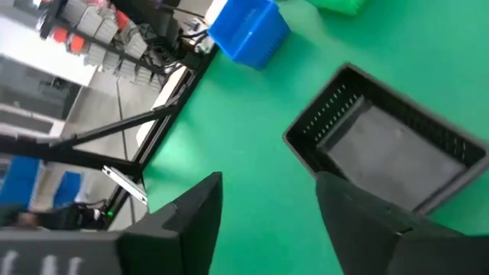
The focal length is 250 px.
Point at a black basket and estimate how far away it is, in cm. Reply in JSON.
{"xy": [364, 136], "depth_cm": 29.0}
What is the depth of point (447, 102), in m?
0.245
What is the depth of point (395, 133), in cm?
26.6
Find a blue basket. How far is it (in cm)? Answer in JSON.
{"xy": [243, 18], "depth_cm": 50.9}
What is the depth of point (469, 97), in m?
0.234
